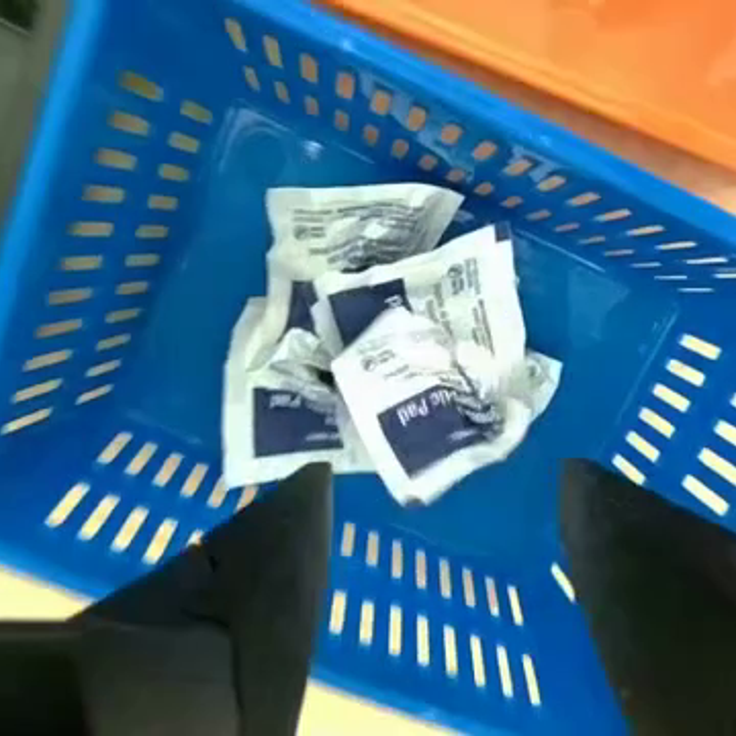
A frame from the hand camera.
If this photo were rotated 180 degrees, which side would the holey plastic blue bin located at (728, 346) be on, left or right? Answer: left
Of the two sideways gaps around the holey plastic blue bin located at (728, 346), is the gap to the left border the larger one? Answer: yes
